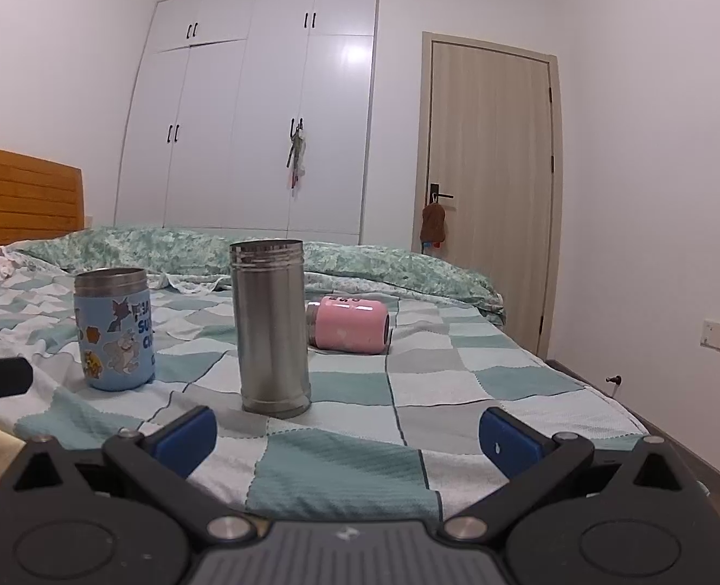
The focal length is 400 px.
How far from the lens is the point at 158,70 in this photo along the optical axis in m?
2.339

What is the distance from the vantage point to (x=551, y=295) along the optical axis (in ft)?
7.605

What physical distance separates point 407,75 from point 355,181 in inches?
30.95

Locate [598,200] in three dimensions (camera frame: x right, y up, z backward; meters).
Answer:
(1.296, 0.514, -1.886)

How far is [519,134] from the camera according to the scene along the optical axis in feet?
7.407

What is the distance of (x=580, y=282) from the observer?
2.065 meters

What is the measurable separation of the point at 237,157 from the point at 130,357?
2282 millimetres

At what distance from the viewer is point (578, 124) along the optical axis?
2.063 m

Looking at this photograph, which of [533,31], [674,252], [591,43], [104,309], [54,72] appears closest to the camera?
[104,309]

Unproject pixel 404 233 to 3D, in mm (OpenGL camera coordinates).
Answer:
(262, 343, -2341)

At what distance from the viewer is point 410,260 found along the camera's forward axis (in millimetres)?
1269

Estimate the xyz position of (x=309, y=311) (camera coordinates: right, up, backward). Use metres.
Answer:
(-0.075, -0.028, -0.595)

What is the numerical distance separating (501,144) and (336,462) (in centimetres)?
244.1

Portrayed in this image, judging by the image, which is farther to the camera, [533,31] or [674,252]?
[533,31]

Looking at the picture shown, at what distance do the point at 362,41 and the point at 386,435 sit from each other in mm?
2628

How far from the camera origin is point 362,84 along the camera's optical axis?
2.285 meters

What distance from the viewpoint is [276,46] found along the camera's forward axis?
2287mm

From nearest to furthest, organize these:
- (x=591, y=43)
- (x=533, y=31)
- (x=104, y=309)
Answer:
(x=104, y=309), (x=591, y=43), (x=533, y=31)

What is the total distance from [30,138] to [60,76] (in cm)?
44.5

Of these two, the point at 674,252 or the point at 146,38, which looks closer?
the point at 674,252

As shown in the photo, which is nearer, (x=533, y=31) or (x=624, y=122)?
(x=624, y=122)

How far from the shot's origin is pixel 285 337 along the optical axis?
0.323 meters

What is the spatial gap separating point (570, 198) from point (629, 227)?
0.691 m
